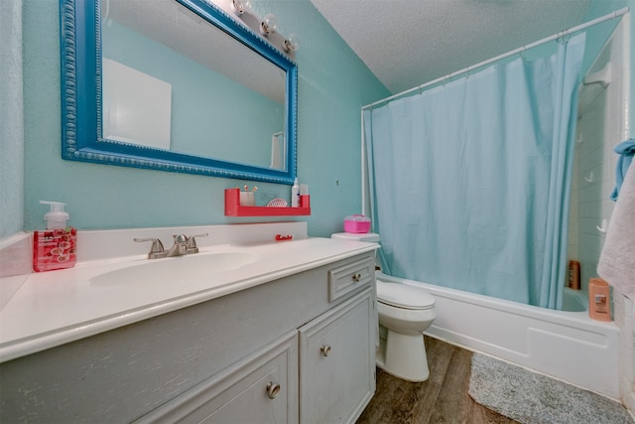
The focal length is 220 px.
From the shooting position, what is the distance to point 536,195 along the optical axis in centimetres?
127

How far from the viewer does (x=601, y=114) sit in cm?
126

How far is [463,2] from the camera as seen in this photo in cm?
138

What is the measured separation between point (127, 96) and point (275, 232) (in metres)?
0.78

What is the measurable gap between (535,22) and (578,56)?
0.63 meters

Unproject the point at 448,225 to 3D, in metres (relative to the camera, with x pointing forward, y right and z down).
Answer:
(1.56, 0.93, 0.10)

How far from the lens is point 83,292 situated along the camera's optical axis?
0.43 m

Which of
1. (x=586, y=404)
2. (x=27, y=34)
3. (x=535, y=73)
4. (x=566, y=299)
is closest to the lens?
(x=27, y=34)

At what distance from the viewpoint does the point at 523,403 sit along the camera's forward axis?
102 centimetres

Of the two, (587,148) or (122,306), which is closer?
(122,306)

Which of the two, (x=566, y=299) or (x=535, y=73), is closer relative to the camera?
(x=535, y=73)

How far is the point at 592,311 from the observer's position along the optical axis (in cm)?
112

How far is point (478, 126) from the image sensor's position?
4.77 ft

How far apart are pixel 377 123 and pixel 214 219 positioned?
61.0 inches

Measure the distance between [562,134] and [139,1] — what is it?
1.99 m

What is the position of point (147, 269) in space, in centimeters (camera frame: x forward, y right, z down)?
(69, -53, 18)

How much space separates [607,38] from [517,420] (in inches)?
79.4

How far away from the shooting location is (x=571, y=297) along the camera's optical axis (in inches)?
59.5

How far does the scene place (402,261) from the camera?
176cm

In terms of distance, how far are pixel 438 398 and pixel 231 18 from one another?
202cm

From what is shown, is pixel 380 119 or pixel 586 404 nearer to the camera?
pixel 586 404

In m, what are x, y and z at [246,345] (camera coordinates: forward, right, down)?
(0.53, -0.17, 0.32)

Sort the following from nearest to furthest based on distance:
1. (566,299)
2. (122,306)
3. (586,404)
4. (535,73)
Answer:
1. (122,306)
2. (586,404)
3. (535,73)
4. (566,299)
